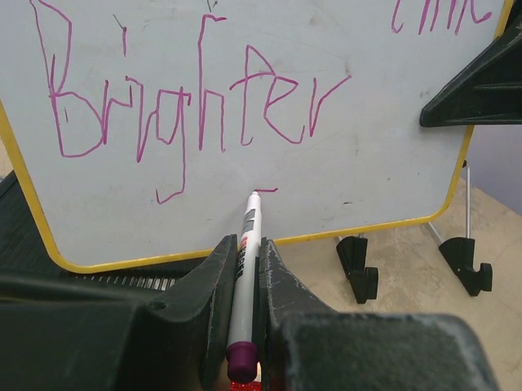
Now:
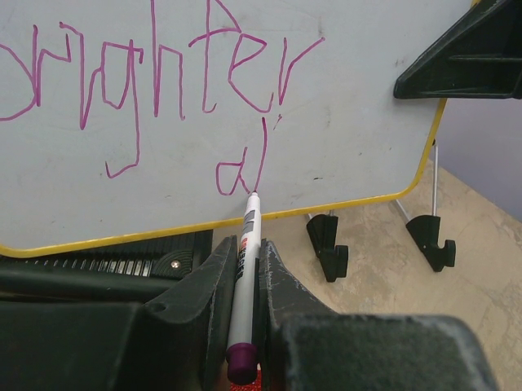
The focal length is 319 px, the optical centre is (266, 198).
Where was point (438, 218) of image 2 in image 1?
[472, 241]
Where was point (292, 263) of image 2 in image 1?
[323, 284]
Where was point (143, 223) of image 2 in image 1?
[186, 244]
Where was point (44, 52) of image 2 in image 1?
[112, 101]
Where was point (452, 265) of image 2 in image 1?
[489, 289]
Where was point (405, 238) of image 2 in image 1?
[438, 260]
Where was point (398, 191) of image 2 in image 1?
[429, 214]
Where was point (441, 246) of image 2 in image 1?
[477, 269]
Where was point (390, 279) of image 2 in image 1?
[423, 302]
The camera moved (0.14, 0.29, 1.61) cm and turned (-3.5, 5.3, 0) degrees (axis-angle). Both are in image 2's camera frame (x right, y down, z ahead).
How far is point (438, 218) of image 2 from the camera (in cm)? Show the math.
In image 1: (472, 241)
Lens distortion: small
Without the rotation = (472, 241) rotated by (3.5, -5.3, 0) degrees = (431, 220)
Disparity in x = 431 - 438 = -7 px, too small to triangulate
Depth by eye: about 37.8 cm
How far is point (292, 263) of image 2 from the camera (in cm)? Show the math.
In image 1: (323, 284)
Lens distortion: small
Without the rotation = (323, 284) rotated by (3.5, -5.3, 0) degrees = (292, 263)
Disparity in x = 292 - 292 = 0 px, too small to triangulate
Depth by eye: about 31.7 cm
